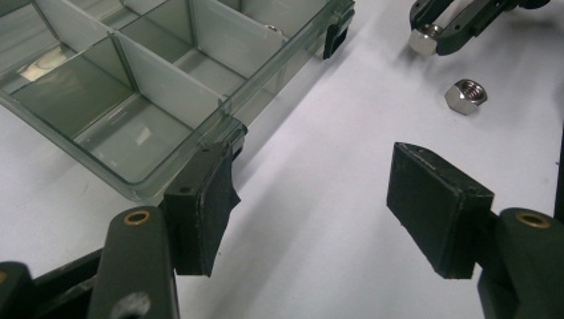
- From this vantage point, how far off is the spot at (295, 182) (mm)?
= 154
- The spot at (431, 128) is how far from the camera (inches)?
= 7.3
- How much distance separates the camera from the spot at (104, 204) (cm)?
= 13.4
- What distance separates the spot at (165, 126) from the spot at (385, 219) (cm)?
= 12.7
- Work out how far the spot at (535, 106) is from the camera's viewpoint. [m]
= 0.209
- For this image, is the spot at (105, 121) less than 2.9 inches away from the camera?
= no
